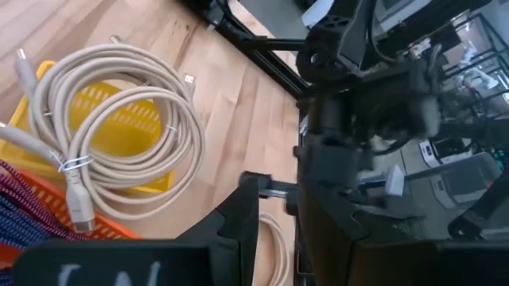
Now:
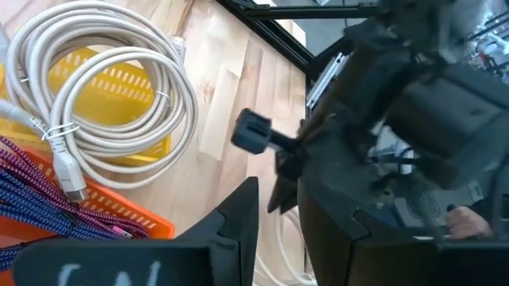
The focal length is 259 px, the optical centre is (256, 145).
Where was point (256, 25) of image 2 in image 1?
[254, 55]
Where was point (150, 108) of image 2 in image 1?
[159, 140]
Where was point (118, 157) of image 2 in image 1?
[128, 188]
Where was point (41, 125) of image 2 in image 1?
[59, 157]
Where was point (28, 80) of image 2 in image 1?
[51, 115]
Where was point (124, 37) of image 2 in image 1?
[140, 75]
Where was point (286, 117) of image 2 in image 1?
[280, 143]
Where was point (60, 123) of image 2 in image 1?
[78, 156]
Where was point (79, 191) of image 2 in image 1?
[88, 222]
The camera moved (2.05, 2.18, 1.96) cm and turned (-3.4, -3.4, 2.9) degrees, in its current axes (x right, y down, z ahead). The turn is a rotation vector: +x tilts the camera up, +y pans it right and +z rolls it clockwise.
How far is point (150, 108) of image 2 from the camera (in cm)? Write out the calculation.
Match in image 1: (159, 140)
Lens distortion: small
Corrected for the turn = (159, 140) rotated by (3.4, 3.4, -2.9) degrees = (175, 129)
Shift in x = 175 − 150 = 25 px
Pixels from centre = 175 − 256 = -81 px
Depth = (focal length × move right − pixels from centre × move ahead) ÷ shift = (259 × 2.05 − (-81) × 1.96) ÷ 25 = (530.95 − (-158.76)) ÷ 25 = 689.71 ÷ 25 = 27.6 cm
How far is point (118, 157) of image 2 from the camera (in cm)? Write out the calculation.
Match in image 1: (128, 188)
Lens distortion: small
Corrected for the turn = (128, 188) rotated by (3.4, 3.4, -2.9) degrees = (149, 177)
Shift in x = 149 − 118 = 31 px
Pixels from centre = 149 − 256 = -107 px
Depth = (focal length × move right − pixels from centre × move ahead) ÷ shift = (259 × 2.05 − (-107) × 1.96) ÷ 31 = (530.95 − (-209.72)) ÷ 31 = 740.67 ÷ 31 = 23.9 cm
